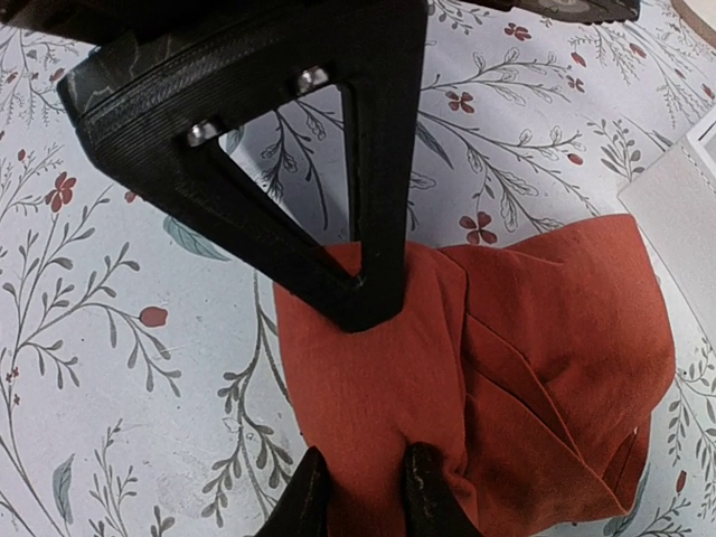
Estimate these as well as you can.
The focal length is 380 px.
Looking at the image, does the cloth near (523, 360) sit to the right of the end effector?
yes
